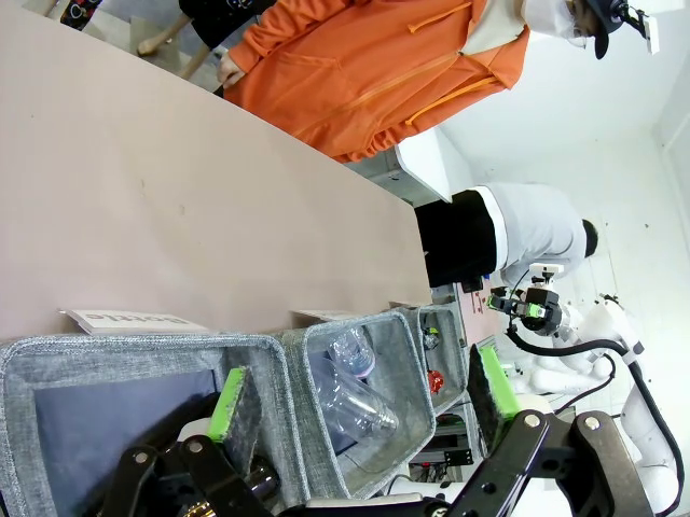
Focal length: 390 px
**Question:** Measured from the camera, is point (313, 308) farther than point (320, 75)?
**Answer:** no

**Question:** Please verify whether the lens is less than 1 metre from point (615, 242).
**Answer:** no

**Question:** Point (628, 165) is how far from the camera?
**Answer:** Point (628, 165) sits about 3.05 metres away.

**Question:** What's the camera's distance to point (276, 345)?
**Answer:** About 0.39 metres from the camera.

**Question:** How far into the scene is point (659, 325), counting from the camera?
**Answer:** Estimated at 2.58 metres.

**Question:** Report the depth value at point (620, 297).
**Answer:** 2.87 metres, roughly.

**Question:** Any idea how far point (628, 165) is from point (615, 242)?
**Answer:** Somewhere around 0.83 metres.

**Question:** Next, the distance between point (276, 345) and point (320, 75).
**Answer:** That's roughly 0.66 metres.

